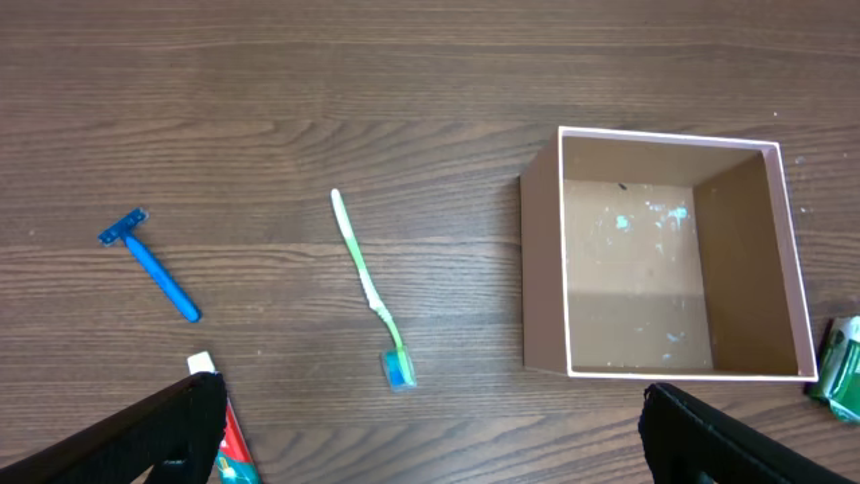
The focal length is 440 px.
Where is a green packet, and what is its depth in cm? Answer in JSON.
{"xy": [835, 390], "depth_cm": 40.0}
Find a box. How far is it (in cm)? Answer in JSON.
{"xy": [664, 300], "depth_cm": 41.7}
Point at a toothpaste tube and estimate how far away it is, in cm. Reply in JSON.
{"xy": [234, 463], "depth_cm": 33.7}
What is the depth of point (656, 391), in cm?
9.0
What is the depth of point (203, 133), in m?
0.411
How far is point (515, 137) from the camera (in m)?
0.442
